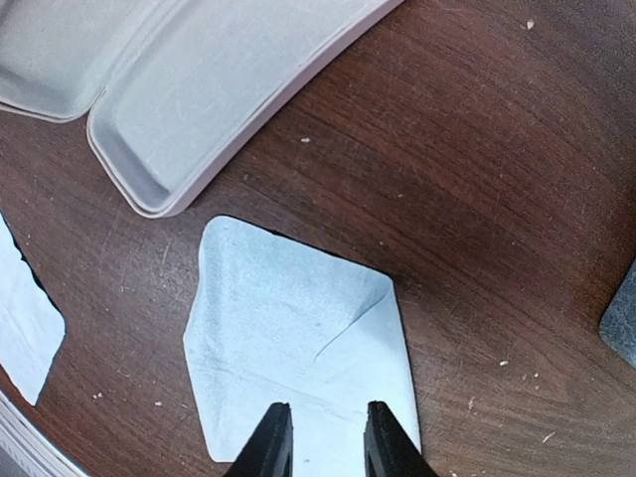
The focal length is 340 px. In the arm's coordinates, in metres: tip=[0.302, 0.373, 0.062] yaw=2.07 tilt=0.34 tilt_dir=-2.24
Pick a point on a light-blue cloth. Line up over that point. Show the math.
Light-blue cloth: pixel (294, 325)
Going straight down, the gripper lands at: (343, 351)
Error right in the image ≈ -0.021 m
Error up in the image ≈ 0.012 m
Image right, in the arm's axes = (cos(yaw), sin(yaw)) = (cos(2.07), sin(2.07)) = (-0.479, 0.878)
Image up, in the arm's axes = (-sin(yaw), cos(yaw)) = (-0.878, -0.479)
Move = error right × image right + error up × image up = -0.021 × (-0.479, 0.878) + 0.012 × (-0.878, -0.479) = (0.000, -0.024) m
New position = tip + move = (0.302, 0.373) + (0.000, -0.024) = (0.302, 0.349) m
Length of the move = √(0.000² + (-0.024)²) = 0.024 m
Already lined up (within 0.02 m)? 0.024 ≥ 0.02, so no
